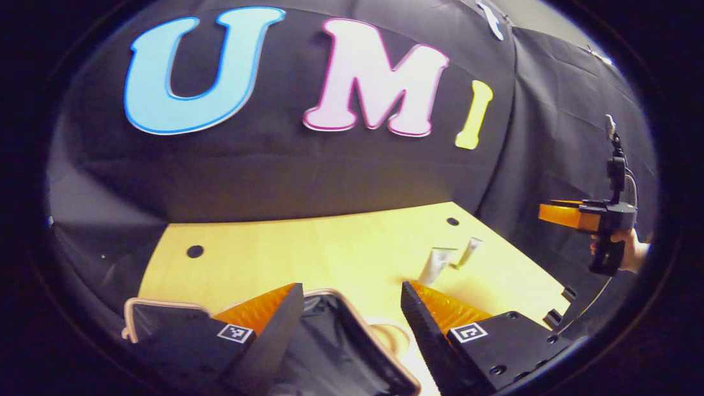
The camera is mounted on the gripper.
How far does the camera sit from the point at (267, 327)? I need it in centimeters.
7.1 centimeters
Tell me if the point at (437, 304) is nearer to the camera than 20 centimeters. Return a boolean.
true
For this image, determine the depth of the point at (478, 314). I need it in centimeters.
7.3 centimeters
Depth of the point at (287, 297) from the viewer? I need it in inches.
4.1 inches
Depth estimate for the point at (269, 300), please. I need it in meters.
0.099 meters
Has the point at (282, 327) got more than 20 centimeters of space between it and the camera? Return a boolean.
false
